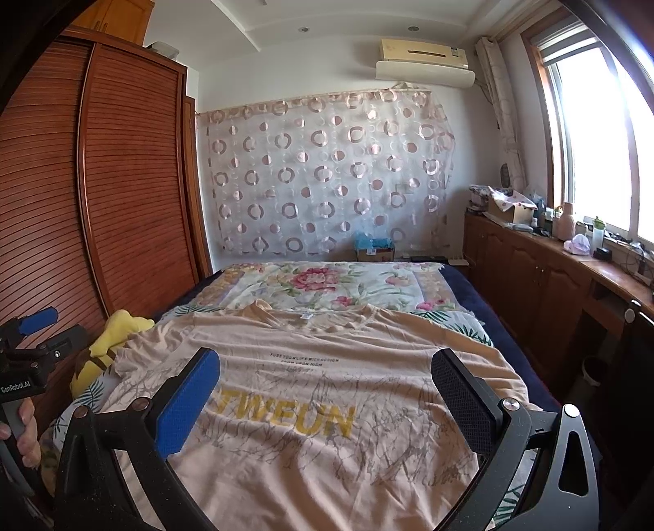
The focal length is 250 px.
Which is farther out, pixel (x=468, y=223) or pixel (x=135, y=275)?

pixel (x=468, y=223)

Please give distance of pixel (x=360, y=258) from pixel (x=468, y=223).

0.99 meters

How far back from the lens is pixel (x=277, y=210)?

2.09 meters

